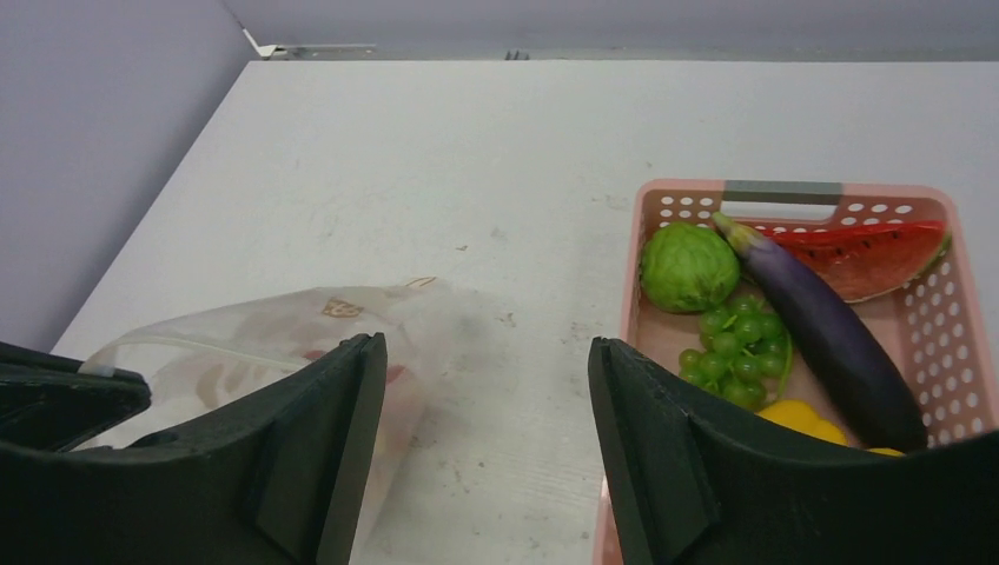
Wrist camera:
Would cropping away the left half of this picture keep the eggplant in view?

yes

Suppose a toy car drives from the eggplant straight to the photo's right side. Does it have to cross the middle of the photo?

no

